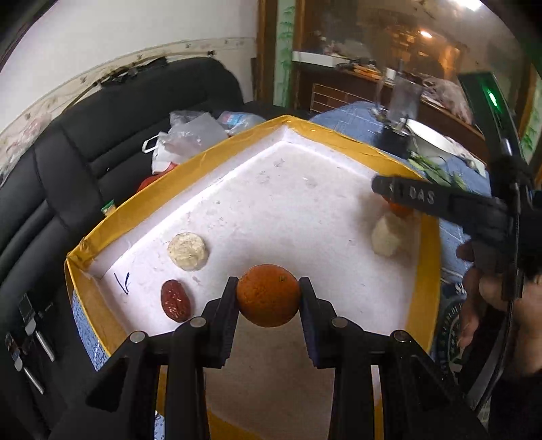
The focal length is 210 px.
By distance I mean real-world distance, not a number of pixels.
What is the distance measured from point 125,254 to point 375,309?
209mm

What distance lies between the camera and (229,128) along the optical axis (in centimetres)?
73.7

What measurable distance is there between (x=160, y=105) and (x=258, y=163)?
726 millimetres

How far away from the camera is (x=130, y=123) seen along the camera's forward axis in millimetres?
583

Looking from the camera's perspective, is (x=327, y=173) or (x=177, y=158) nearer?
(x=327, y=173)

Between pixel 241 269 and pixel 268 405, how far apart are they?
0.329ft

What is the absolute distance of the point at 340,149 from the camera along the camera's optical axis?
263mm

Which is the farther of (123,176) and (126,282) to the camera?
(123,176)

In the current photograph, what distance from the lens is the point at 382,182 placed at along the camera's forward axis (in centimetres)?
16.6

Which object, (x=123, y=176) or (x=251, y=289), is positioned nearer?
(x=251, y=289)

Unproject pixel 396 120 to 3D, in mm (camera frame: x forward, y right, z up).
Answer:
(393, 312, 266)

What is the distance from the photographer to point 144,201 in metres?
0.145

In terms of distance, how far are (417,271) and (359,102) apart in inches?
23.29

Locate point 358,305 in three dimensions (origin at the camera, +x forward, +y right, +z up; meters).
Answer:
(0.144, 0.069, -0.059)

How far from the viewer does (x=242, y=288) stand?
0.100 metres

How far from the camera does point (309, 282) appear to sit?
0.106m

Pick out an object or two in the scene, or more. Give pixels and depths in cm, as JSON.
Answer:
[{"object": "wrinkled red date", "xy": [175, 300], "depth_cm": 11.8}, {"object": "pale chunk", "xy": [386, 237], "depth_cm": 15.8}, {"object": "black sofa", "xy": [102, 142], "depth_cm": 51.5}, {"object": "pale round slice", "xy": [188, 251], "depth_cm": 14.3}]

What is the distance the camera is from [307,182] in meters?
0.233
